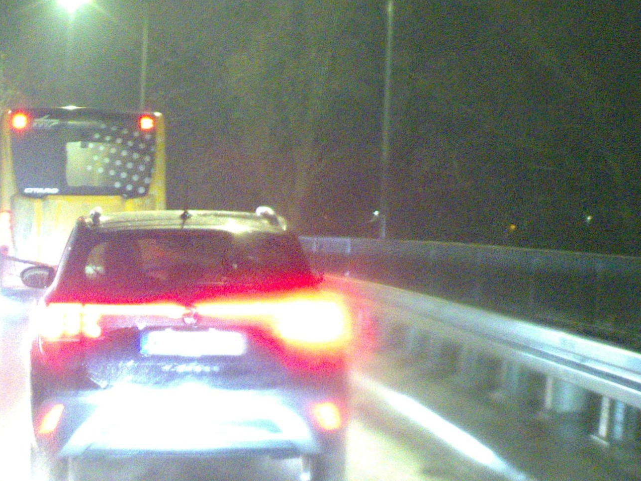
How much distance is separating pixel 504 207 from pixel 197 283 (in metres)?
23.5

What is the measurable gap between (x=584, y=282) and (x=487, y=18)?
2122cm

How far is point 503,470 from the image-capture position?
10226 millimetres

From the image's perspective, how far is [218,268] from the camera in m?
8.24

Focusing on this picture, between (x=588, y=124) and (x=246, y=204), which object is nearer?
(x=246, y=204)

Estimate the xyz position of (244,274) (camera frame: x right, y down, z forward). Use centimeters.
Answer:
(-37, 17, 828)

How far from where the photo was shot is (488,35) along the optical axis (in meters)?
43.7

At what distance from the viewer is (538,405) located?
12.9 metres

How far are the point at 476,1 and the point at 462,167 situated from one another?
34.6 ft

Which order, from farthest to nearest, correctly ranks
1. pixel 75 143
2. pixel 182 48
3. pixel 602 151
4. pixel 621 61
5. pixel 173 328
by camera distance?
pixel 182 48, pixel 602 151, pixel 621 61, pixel 75 143, pixel 173 328

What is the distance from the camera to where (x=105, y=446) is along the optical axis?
8.12m

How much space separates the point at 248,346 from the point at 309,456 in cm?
60

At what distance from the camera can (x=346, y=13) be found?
39.4 meters

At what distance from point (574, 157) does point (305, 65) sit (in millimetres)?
7980

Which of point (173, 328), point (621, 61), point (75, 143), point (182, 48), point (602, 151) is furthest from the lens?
point (182, 48)

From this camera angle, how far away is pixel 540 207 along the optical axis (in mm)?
32278

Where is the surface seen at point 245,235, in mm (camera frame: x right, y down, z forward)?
(-369, -26, 8415)

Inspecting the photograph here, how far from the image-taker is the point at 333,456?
829 cm

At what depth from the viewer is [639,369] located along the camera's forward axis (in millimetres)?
9362

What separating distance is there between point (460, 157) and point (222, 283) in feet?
77.2

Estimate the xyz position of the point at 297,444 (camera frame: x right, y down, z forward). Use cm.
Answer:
(-11, 98, 822)

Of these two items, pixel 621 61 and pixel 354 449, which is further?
pixel 621 61

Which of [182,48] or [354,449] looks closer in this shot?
[354,449]
